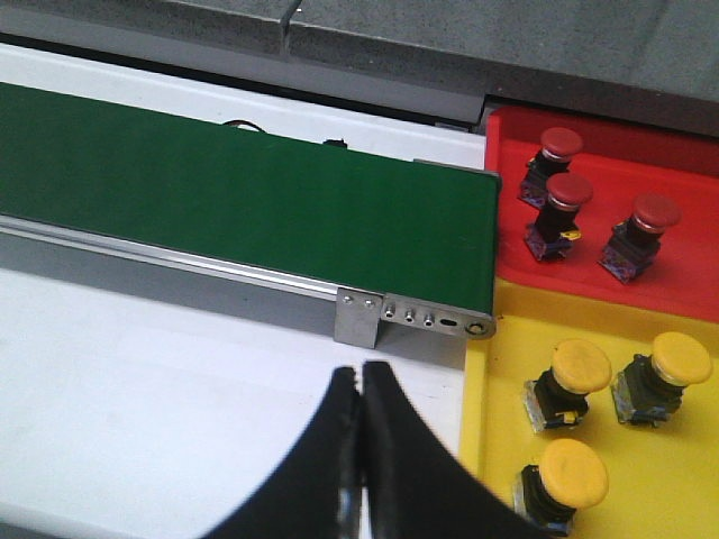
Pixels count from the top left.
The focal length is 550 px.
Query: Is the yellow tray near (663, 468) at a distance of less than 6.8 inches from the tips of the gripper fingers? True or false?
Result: False.
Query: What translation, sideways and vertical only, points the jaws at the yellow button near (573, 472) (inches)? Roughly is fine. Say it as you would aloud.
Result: Right by five inches and down by six inches.
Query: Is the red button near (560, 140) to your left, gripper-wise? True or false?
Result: False.
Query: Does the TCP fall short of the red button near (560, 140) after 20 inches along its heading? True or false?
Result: False.
